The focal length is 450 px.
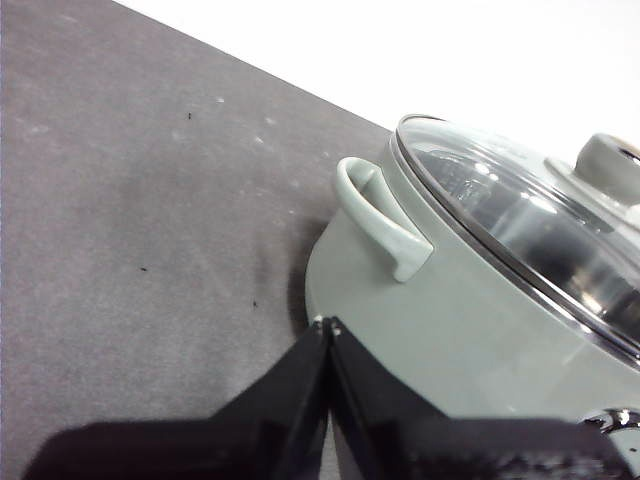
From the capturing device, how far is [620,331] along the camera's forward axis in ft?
0.605

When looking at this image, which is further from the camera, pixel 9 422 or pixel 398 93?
pixel 398 93

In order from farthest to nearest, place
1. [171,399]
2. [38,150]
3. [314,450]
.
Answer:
[38,150] → [171,399] → [314,450]

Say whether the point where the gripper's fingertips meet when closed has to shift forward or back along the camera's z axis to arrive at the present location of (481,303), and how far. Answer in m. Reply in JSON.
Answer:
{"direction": "forward", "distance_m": 0.063}

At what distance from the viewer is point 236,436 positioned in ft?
0.180

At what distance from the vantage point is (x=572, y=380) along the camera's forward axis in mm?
186

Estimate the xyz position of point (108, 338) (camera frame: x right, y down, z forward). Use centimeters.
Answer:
(-11.1, 4.9, 23.1)

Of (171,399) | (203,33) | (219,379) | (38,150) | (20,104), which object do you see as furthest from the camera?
(203,33)

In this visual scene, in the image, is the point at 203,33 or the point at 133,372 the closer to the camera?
the point at 133,372

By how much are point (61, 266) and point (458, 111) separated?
0.725m

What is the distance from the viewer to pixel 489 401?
0.201 metres

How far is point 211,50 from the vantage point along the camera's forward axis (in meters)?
0.682

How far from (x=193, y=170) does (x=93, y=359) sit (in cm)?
21.2

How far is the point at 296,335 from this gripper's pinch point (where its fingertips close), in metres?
0.169

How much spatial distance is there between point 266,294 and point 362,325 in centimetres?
9.6

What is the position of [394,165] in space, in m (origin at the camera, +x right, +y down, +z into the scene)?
(0.037, -0.041, 0.250)

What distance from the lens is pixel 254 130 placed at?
20.68 inches

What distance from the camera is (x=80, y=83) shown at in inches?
16.45

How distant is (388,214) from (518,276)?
0.069 m

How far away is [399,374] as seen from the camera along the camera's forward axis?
0.224m

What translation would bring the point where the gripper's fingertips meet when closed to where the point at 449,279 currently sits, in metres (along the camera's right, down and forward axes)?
(0.055, -0.010, 0.071)

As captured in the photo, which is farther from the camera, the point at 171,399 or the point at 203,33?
the point at 203,33

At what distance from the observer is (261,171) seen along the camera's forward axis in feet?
1.488

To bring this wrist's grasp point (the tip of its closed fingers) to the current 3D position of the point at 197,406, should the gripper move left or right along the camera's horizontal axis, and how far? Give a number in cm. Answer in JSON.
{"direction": "left", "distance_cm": 6.4}

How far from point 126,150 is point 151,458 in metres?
0.362

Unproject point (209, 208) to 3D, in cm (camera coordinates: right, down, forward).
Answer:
(-9.4, -2.6, 36.1)
